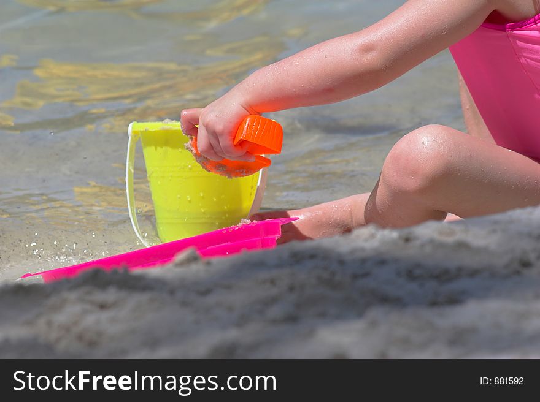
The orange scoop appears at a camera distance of one hundred five centimetres.
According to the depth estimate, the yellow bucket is one hundred twenty centimetres from the camera.
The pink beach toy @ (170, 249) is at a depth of one hundred five centimetres.
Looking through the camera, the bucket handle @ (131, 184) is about one hundred twenty-two centimetres away.
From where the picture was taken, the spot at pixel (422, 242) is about seventy-nine centimetres away.
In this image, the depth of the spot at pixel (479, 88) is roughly one hundred sixteen centimetres.
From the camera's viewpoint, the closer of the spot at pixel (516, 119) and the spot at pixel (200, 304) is the spot at pixel (200, 304).
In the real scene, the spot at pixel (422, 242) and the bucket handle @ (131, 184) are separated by fifty centimetres, point to point.
